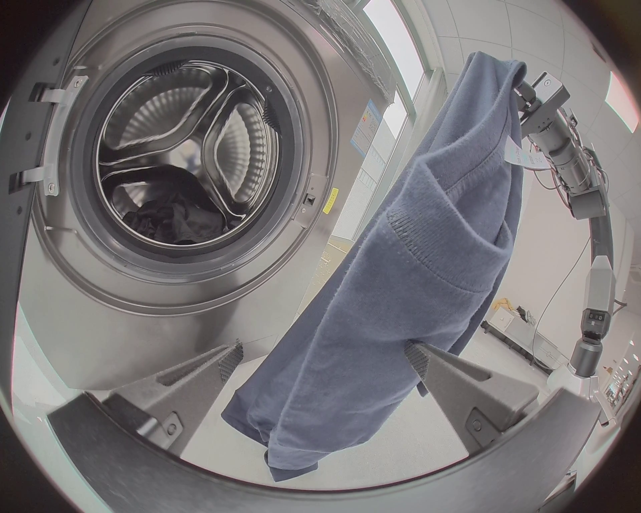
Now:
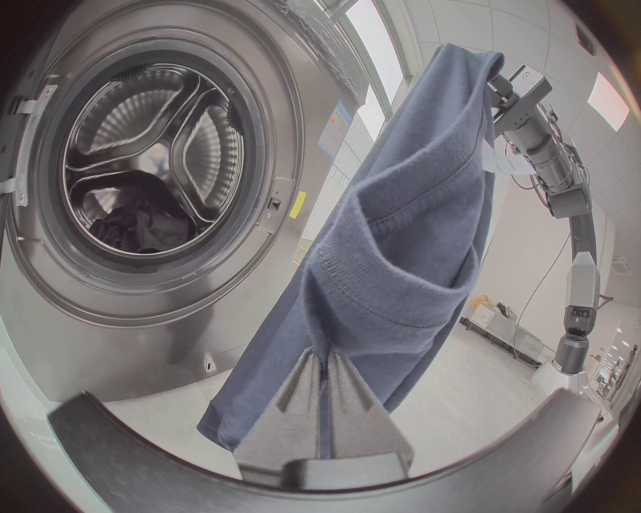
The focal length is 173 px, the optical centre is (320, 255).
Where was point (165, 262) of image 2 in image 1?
[201, 253]
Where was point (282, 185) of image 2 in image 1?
[316, 181]
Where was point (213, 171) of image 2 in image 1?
[240, 167]
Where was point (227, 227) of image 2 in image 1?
[264, 221]
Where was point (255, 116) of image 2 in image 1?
[294, 114]
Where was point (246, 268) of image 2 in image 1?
[280, 261]
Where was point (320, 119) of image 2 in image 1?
[353, 118]
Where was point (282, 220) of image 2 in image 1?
[315, 216]
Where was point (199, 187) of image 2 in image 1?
[229, 183]
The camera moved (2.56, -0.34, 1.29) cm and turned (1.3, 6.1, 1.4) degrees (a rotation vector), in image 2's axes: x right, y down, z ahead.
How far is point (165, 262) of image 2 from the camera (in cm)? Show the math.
Match in image 1: (201, 253)
Lens distortion: too large to triangulate
Depth by eye ≈ 22.6 cm
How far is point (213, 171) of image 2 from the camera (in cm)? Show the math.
Match in image 1: (240, 167)
Lens distortion: too large to triangulate
Depth by eye ≈ 42.7 cm
